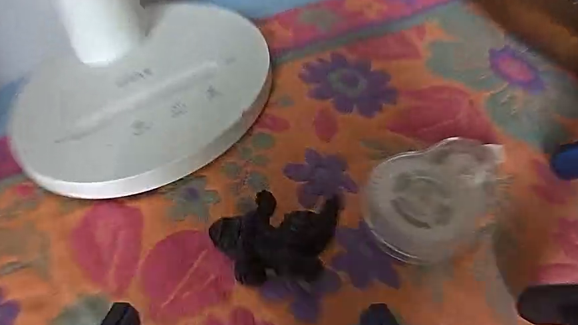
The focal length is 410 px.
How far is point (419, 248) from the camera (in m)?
0.146
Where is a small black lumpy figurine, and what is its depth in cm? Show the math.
Pixel: (260, 250)
Opposite edges: (210, 234), (329, 243)
Apparent span = √((329 − 210)² + (243 − 234)²) = 119 px
True span ≈ 4.5 cm
Depth = focal length × true span ÷ apparent span = 410 × 4.5 ÷ 119 = 15.5 cm
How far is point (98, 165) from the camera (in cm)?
18.3
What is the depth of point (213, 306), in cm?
15.1
